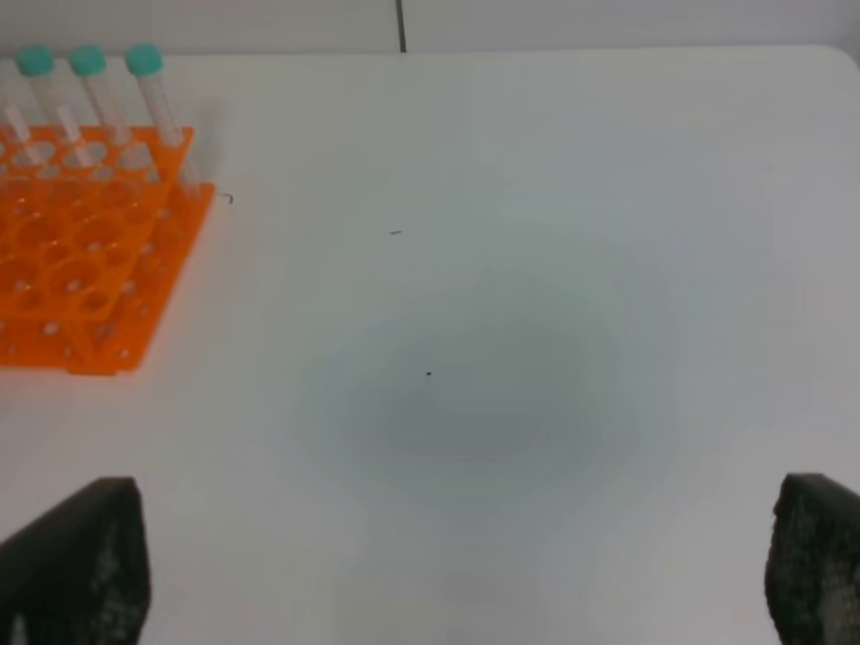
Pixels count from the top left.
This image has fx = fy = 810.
**How far is the rack at pixel <82, 255> from where the fingertips are?**
Around 420 mm, I'd say.

